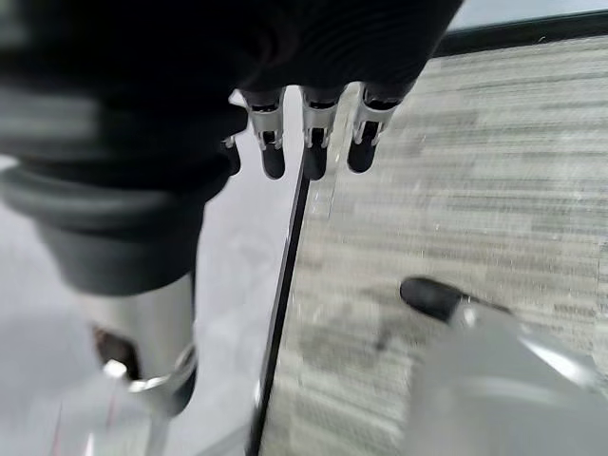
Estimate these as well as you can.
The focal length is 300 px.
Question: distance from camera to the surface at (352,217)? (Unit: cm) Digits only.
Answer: 70.8

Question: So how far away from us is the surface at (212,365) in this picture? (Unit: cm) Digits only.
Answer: 52.6

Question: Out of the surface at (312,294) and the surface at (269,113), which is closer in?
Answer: surface at (269,113)

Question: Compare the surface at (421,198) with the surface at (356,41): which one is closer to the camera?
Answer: surface at (356,41)

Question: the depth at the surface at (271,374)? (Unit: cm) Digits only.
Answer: 70.2

